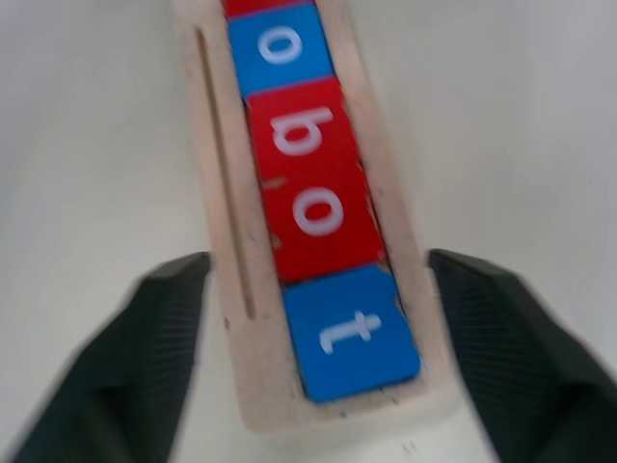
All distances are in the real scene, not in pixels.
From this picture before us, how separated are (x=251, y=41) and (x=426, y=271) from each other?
0.321 feet

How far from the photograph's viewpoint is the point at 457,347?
8.5 cm

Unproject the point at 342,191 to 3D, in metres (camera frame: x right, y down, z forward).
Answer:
(0.012, -0.012, 0.115)

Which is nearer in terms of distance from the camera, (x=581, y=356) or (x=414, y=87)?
(x=581, y=356)

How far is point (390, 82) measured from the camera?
13.7 centimetres

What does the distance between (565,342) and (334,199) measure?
0.068m

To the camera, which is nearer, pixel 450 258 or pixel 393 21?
pixel 450 258

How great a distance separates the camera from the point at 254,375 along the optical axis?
105 mm

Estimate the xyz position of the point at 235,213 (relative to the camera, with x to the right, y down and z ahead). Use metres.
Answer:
(-0.021, -0.006, 0.119)

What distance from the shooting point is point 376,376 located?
10.0 cm

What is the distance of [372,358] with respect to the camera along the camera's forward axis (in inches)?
3.98

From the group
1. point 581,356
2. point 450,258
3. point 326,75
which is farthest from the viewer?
point 326,75

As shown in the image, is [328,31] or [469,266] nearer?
[469,266]

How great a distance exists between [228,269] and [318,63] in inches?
2.95

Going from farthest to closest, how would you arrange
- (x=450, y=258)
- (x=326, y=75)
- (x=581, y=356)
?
(x=326, y=75) > (x=450, y=258) > (x=581, y=356)

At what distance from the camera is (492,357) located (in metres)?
0.071

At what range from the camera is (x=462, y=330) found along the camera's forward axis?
0.082 metres

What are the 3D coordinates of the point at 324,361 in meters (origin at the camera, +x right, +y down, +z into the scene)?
(0.006, 0.035, 0.102)

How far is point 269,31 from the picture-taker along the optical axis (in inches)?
5.24

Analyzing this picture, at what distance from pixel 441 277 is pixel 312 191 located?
0.149 feet

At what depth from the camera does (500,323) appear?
6.9 cm

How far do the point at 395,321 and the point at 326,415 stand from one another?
31mm
